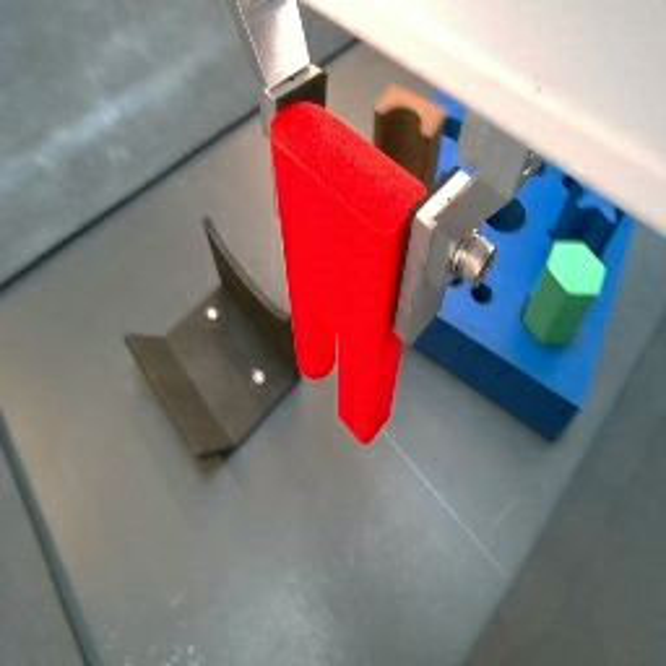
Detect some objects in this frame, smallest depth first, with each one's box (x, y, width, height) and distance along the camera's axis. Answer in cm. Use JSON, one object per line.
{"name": "green hexagonal peg", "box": [523, 242, 83, 104], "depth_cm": 29.0}
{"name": "brown plastic peg", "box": [375, 83, 70, 107], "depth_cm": 30.9}
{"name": "blue block with holes", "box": [414, 164, 218, 276], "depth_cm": 33.1}
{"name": "black metal bracket", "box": [125, 219, 174, 239], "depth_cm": 38.1}

